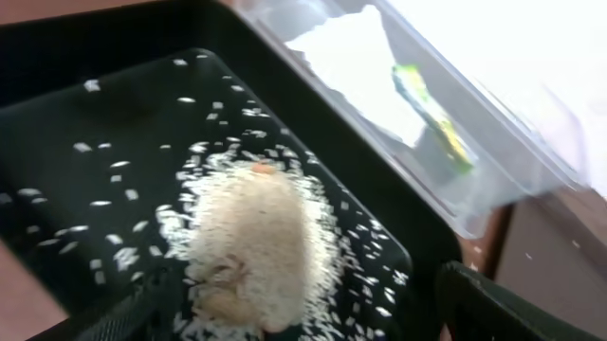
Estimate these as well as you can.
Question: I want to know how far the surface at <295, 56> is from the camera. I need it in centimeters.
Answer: About 29.9 cm

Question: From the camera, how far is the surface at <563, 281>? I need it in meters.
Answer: About 0.329 m

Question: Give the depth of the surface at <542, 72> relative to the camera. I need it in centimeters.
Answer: About 46.8 cm

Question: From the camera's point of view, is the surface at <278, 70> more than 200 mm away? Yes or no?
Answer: Yes

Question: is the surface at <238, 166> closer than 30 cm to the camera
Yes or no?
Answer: Yes

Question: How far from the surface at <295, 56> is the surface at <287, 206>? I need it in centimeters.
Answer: About 16.1 cm

